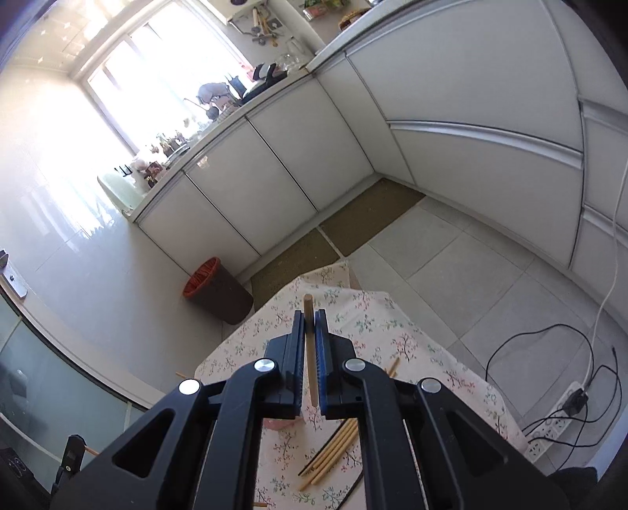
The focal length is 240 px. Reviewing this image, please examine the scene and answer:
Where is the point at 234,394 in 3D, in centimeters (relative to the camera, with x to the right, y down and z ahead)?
(-2.3, 4.2, 6.4)

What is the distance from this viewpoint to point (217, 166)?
105.1 cm

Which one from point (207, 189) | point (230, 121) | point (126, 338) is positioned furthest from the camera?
point (207, 189)

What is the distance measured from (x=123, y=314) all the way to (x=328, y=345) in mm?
925

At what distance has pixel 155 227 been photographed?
43.03 inches

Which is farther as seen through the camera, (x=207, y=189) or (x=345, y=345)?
(x=207, y=189)

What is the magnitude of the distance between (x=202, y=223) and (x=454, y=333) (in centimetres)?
119.7

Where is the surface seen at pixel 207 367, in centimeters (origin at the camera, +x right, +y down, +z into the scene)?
(-31.2, 33.0, 63.6)

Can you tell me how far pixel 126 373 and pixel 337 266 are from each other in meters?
0.686

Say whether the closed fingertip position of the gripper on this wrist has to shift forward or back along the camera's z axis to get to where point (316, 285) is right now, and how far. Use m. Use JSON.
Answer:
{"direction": "forward", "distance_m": 0.485}

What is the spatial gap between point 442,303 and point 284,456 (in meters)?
0.586

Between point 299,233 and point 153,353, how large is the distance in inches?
38.16

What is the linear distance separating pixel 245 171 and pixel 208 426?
1182 mm

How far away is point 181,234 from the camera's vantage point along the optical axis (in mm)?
1158

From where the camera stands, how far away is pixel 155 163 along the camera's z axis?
1.398 metres

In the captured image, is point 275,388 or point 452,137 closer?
point 275,388

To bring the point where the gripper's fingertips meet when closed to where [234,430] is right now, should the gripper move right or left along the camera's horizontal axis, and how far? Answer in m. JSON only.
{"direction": "left", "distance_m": 0.021}

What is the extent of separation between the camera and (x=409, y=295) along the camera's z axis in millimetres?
737

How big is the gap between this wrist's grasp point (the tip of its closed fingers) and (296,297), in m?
0.494

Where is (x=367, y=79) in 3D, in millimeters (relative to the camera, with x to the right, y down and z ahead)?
(200, -626, 654)

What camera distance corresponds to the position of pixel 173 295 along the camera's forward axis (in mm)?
1041

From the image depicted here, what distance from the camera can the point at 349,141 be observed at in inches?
45.48

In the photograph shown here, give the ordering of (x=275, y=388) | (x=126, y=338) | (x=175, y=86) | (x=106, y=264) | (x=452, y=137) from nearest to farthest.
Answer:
1. (x=275, y=388)
2. (x=452, y=137)
3. (x=126, y=338)
4. (x=106, y=264)
5. (x=175, y=86)

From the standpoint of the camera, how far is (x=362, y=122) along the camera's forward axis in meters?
0.960

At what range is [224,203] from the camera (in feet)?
3.760

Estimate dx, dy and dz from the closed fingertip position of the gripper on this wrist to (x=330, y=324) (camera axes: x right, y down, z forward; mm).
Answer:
(43, 105, 379)
